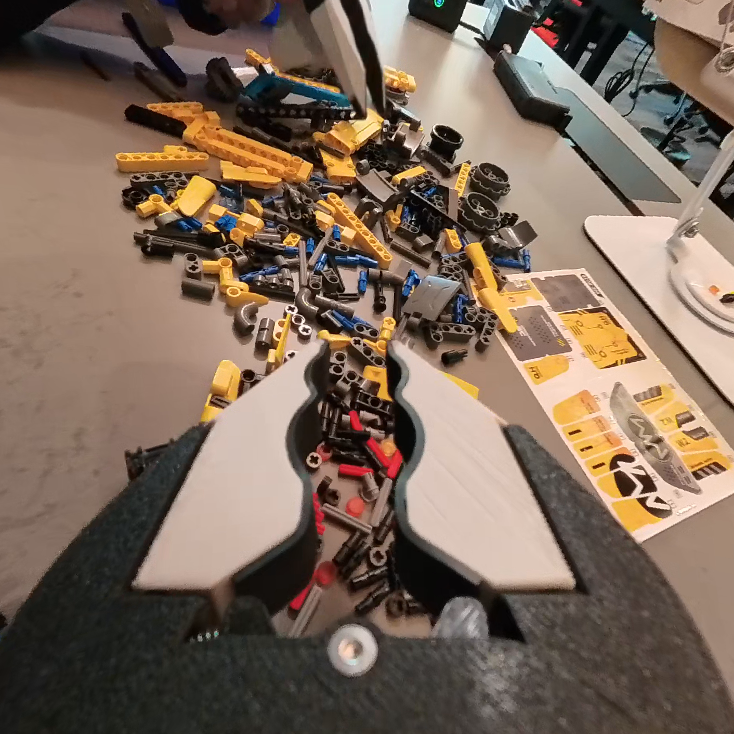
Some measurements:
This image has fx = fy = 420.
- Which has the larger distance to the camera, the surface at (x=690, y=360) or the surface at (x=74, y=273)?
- the surface at (x=690, y=360)
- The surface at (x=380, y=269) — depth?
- about 27.0 cm
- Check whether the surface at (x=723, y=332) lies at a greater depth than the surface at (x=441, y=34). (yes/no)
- no
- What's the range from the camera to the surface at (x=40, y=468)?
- about 15.9 cm
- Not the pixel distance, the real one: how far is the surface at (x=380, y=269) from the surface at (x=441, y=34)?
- about 52.6 cm
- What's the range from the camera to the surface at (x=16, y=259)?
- about 20.9 cm
